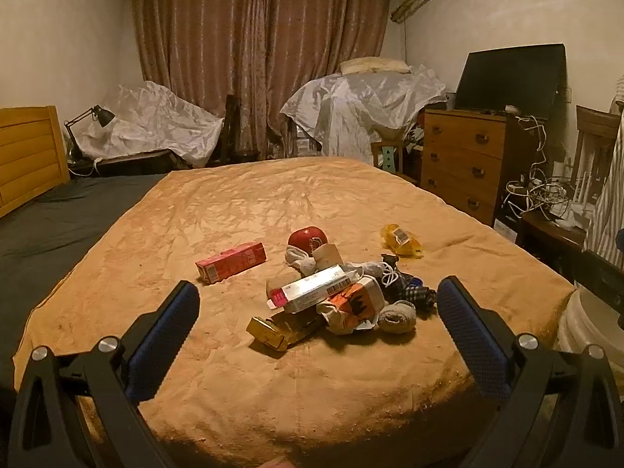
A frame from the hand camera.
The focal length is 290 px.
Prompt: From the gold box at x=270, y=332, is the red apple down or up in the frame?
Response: Up.

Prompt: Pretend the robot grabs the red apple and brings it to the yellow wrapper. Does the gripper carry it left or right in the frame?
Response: Right.

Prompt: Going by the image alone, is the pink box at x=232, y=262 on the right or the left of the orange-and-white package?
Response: Left.

